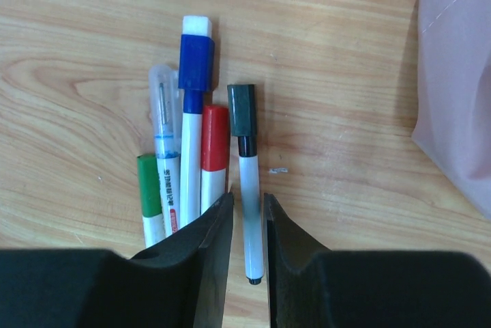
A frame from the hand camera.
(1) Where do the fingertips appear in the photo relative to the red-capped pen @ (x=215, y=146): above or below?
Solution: Below
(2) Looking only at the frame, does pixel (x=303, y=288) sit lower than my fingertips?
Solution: Yes
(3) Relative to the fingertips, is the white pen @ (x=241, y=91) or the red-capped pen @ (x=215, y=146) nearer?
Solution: The red-capped pen
